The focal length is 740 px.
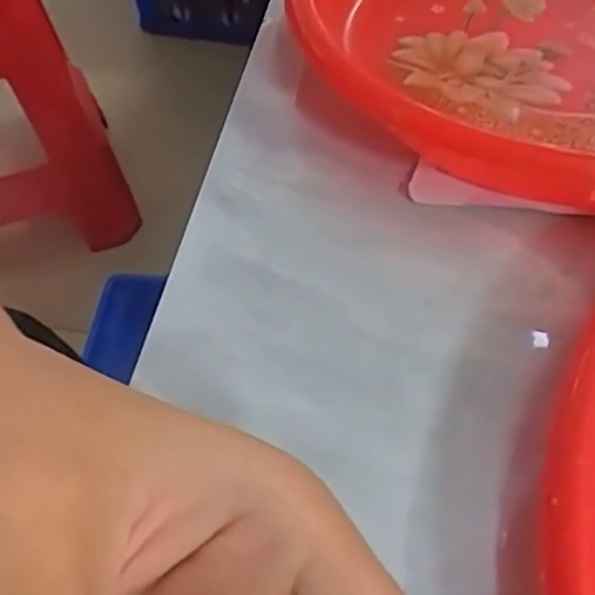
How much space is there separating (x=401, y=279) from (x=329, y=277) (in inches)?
0.77

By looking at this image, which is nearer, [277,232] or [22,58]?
[277,232]

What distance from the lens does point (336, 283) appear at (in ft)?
0.651

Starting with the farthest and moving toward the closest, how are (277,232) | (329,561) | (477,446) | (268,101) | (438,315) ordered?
(268,101) → (277,232) → (438,315) → (477,446) → (329,561)

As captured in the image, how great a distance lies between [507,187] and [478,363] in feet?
0.182

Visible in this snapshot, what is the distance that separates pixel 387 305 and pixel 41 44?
1116 millimetres

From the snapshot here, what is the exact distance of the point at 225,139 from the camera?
238mm

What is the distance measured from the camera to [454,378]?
0.178 m

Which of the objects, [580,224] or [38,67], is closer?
[580,224]

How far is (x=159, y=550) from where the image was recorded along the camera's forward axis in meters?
0.104

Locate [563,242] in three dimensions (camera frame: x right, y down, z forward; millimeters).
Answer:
(74, -15, 201)

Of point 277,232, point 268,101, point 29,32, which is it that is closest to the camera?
point 277,232

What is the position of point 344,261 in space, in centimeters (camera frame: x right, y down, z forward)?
(1.3, -1.0, 20.3)

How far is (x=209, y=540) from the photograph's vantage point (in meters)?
0.105

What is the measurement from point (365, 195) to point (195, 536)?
135 mm

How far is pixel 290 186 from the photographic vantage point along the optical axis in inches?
8.82

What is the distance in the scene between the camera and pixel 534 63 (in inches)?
9.63

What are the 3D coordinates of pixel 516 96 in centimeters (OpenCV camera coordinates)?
(7.1, -6.4, 23.5)

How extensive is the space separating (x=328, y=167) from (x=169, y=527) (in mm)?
146

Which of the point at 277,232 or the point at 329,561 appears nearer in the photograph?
the point at 329,561

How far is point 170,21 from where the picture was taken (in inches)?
70.21

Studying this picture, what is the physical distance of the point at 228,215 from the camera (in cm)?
21.6

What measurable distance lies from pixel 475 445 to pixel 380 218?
7.4cm
